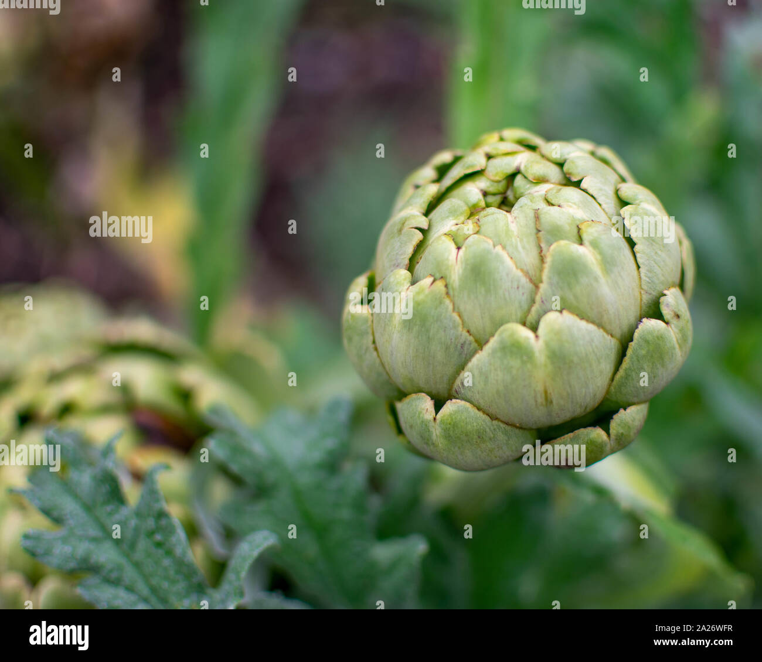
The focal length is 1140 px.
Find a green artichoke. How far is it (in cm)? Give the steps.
Pixel: (522, 302)
Edges: (378, 393), (665, 214)
Span in the image = sqrt((665 - 378)**2 + (393 - 214)**2) = 338 px
Physical span ~ 8.5 cm
Distance from the camera = focal length * physical span / span in the image = 1140 * 8.5 / 338 = 28.7 cm
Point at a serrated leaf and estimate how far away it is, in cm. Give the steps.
Pixel: (136, 545)
Edges: (29, 481), (237, 601)
Span in the image = sqrt((237 - 29)**2 + (601 - 481)**2) = 240 px
Physical span ~ 7.0 cm
Distance from the camera = focal length * physical span / span in the image = 1140 * 7.0 / 240 = 33.2 cm
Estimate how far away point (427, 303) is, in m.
0.285
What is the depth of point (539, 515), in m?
0.400
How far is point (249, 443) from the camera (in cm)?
36.2
